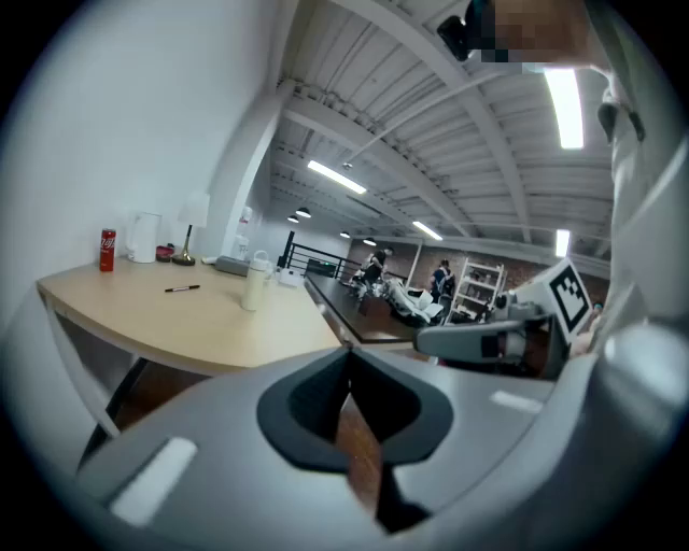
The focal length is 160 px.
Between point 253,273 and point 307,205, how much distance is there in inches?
206.52

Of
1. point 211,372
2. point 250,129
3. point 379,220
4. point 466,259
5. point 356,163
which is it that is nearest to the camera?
point 211,372

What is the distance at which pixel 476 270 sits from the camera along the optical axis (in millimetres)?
3569

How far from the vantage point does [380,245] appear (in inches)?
221.34

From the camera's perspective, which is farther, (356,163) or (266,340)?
(356,163)

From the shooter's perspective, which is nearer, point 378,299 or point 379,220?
point 378,299

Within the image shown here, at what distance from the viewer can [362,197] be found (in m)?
4.218

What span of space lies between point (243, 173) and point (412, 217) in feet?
15.102

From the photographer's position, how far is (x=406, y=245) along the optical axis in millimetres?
5342

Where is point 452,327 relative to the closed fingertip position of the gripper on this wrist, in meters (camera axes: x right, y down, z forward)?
(0.077, -0.007, 0.001)

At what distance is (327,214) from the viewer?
17.550 feet

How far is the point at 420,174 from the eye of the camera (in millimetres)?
2521

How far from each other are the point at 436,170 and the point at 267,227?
4.866 m

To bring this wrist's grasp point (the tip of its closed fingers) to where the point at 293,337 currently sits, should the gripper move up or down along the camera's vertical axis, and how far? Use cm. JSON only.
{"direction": "down", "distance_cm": 15.0}

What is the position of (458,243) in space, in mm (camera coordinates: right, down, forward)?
(3221, -735, 4076)

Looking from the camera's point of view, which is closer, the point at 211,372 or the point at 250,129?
the point at 211,372

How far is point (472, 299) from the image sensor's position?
131.50 inches

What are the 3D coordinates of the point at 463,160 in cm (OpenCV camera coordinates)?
(177.0, -163.2, 184.4)

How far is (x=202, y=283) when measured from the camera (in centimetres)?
53.9

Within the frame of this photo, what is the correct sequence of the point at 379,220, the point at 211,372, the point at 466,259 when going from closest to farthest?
the point at 211,372 < the point at 466,259 < the point at 379,220

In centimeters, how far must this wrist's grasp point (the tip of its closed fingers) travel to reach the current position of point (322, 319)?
55.9

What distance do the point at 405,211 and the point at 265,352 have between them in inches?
197.15

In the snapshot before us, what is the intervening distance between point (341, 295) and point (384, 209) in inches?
155.10

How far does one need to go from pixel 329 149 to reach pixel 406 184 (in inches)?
62.29

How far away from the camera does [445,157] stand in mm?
1965

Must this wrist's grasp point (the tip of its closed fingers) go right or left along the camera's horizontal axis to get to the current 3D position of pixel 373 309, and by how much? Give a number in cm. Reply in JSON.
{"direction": "right", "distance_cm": 13.9}

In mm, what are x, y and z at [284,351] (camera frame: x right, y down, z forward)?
(-154, 209, 373)
